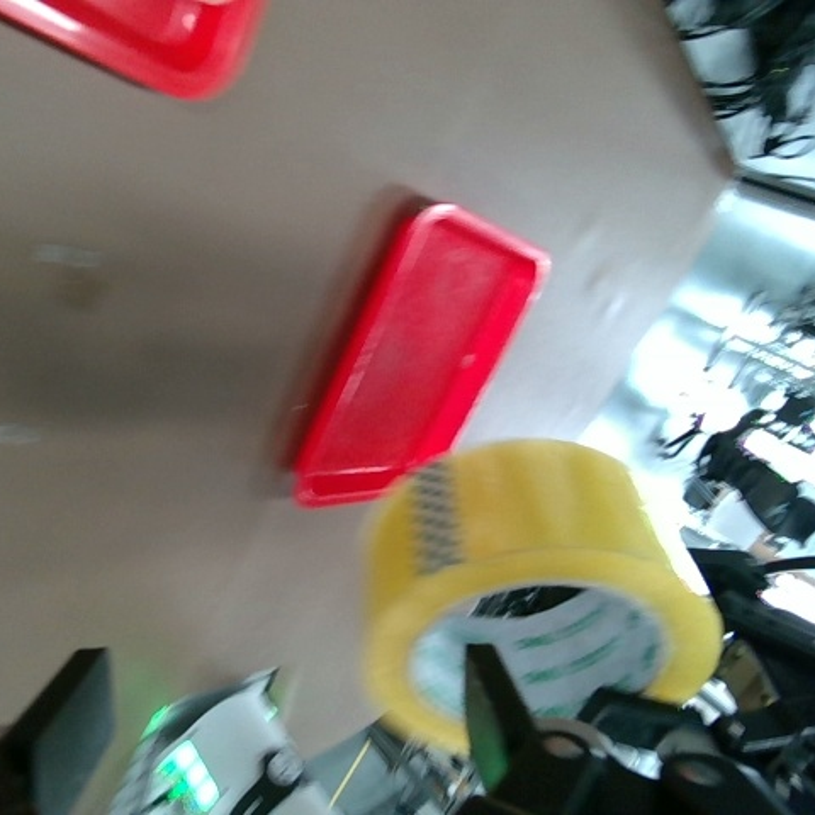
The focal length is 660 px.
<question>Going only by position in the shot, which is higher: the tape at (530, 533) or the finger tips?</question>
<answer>the tape at (530, 533)</answer>
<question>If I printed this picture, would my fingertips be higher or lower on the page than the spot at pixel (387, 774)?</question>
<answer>higher</answer>
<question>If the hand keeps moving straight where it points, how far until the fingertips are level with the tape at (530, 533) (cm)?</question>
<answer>~2.6 cm</answer>
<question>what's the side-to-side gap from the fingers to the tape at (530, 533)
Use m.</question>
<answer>0.067 m to the right</answer>
